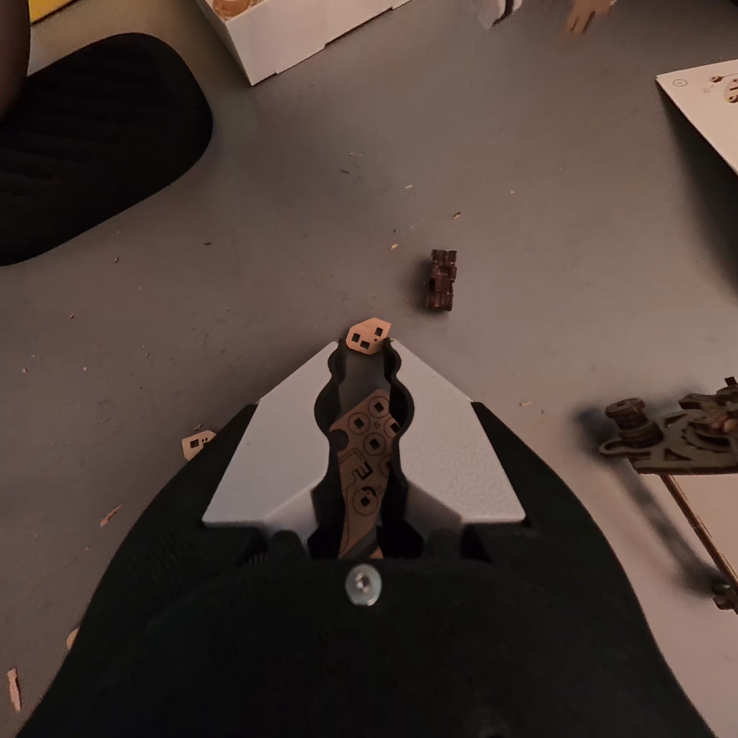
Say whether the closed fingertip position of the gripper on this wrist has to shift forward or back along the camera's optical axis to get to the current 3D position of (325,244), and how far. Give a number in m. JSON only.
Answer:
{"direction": "forward", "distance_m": 0.022}

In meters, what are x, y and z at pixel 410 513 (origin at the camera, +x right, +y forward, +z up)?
(0.010, 0.073, -0.034)

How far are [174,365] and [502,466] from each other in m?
0.168

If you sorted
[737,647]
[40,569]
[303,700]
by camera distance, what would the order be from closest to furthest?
[303,700] → [737,647] → [40,569]

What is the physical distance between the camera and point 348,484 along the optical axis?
14.0 centimetres

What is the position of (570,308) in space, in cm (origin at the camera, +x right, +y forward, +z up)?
(9.8, 15.0, 2.9)

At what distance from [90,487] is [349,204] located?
0.204m

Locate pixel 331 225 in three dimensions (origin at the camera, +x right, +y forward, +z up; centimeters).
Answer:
(-2.1, 17.8, 8.2)

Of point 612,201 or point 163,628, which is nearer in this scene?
point 163,628

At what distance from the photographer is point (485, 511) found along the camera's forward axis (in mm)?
65

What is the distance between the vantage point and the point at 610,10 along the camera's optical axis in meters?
0.190

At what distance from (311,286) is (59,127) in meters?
0.196

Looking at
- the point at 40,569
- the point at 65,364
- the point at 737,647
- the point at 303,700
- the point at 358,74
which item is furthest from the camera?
the point at 358,74

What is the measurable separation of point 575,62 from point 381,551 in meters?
0.290

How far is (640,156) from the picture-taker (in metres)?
0.165

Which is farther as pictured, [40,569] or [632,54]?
[632,54]

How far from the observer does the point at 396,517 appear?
135 millimetres

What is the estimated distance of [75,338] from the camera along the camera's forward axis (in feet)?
0.588

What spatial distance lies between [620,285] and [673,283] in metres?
0.023

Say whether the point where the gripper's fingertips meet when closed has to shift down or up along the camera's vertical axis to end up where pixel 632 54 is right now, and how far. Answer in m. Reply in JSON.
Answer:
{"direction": "up", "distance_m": 0.171}

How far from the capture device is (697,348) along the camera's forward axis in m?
0.139

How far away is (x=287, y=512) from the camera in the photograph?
0.065 meters

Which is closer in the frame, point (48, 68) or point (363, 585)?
point (363, 585)

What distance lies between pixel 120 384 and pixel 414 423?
0.169 metres

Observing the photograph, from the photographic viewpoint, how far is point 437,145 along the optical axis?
0.182 metres

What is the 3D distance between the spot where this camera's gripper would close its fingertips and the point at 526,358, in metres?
0.077

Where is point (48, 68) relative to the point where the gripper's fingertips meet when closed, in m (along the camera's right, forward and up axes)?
(-0.216, 0.057, 0.191)
